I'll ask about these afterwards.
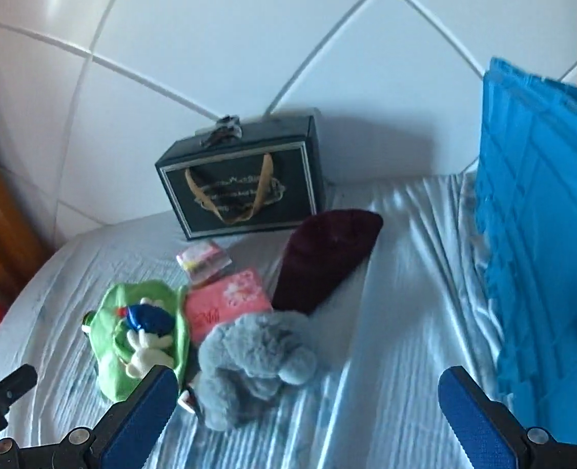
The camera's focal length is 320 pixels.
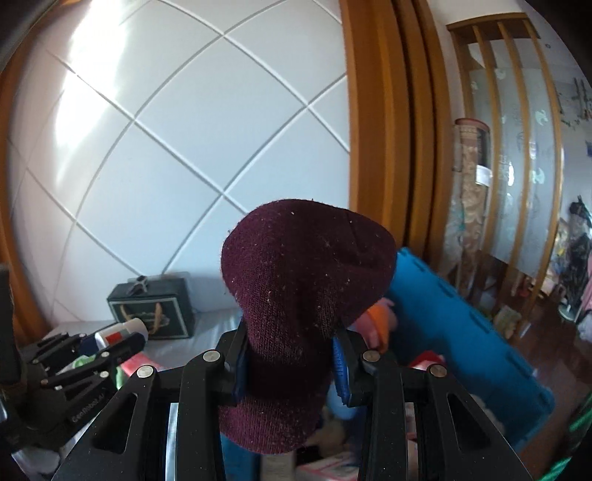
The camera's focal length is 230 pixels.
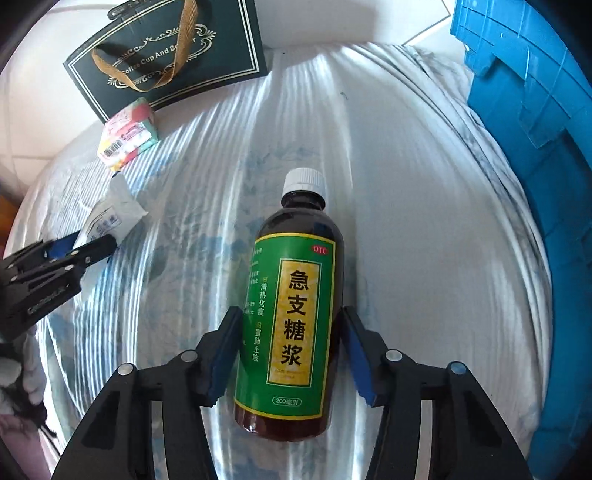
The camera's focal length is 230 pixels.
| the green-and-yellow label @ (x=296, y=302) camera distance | 3.8 in |
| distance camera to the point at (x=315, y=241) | 4.2 in |
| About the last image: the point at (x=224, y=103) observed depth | 9.1 in |
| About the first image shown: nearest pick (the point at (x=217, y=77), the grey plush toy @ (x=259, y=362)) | the grey plush toy @ (x=259, y=362) |
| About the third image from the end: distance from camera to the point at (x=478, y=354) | 12.1 in |
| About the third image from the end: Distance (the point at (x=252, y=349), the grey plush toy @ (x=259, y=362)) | 0.6 in |
